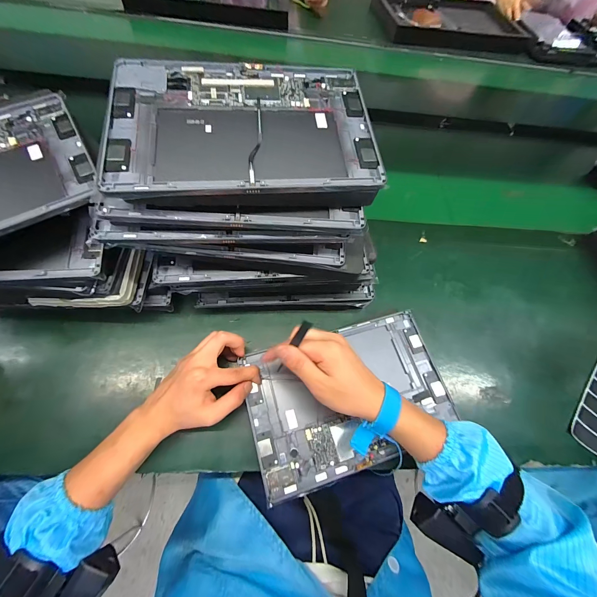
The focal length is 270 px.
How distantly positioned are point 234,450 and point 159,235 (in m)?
0.26

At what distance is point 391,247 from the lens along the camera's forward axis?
0.49 m

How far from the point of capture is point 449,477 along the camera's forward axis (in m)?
0.27

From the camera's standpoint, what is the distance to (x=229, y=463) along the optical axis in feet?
1.08

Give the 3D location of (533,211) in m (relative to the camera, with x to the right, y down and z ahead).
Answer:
(0.483, -0.180, 0.564)

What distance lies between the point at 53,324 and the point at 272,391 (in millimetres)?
307

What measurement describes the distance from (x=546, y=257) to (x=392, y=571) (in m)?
0.57

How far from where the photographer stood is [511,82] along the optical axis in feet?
3.43

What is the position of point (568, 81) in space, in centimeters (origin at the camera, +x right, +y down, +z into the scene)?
(91.7, -73.7, 93.1)

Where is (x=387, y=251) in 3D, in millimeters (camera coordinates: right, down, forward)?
(158, -83, 487)

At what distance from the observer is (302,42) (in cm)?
79.9

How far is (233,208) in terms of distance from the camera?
0.27 m

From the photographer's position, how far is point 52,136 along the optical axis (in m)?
0.30

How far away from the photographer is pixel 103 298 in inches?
12.77

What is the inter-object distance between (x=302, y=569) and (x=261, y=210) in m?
0.47

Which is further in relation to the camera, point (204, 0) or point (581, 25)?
point (581, 25)

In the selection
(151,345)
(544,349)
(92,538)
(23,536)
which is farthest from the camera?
(544,349)

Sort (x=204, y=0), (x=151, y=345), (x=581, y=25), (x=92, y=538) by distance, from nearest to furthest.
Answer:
1. (x=92, y=538)
2. (x=151, y=345)
3. (x=204, y=0)
4. (x=581, y=25)

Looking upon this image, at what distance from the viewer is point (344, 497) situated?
0.44 m

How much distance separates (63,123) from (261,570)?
2.015ft

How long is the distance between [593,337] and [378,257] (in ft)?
1.17

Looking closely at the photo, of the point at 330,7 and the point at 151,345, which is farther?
the point at 330,7

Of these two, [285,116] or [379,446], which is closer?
[285,116]
